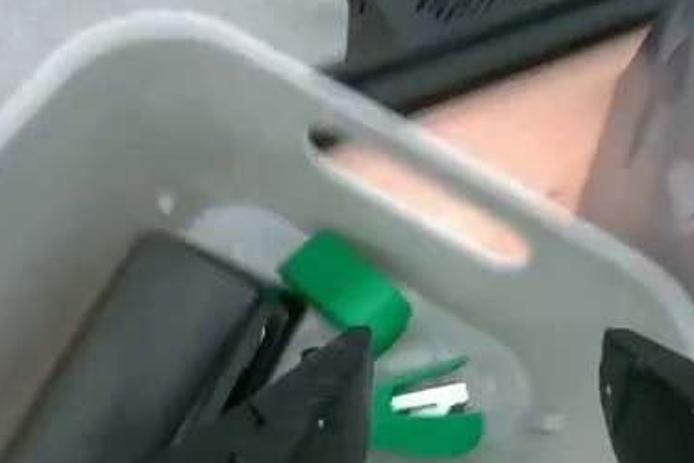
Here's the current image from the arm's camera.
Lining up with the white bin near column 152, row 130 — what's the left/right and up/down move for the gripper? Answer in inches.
3 inches left, then 1 inch up
